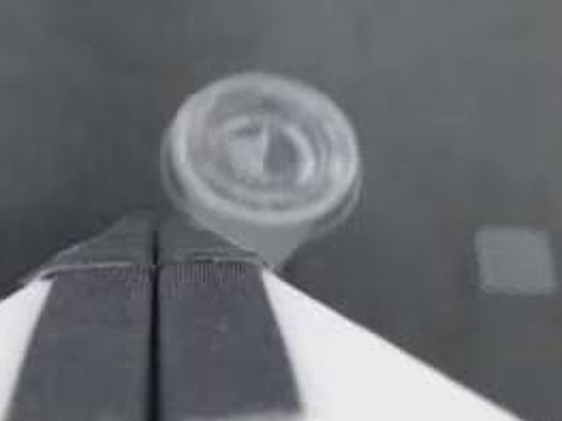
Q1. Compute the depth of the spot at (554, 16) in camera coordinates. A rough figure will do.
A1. Maybe 40 centimeters.

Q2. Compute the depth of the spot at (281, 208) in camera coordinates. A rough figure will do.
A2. Maybe 31 centimeters.

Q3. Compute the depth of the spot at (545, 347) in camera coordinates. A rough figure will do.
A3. Maybe 33 centimeters.

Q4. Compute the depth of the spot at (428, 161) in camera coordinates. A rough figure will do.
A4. Maybe 36 centimeters.

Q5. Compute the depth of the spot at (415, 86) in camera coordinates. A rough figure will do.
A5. Maybe 37 centimeters.

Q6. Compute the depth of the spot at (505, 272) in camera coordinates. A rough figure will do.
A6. Maybe 35 centimeters.

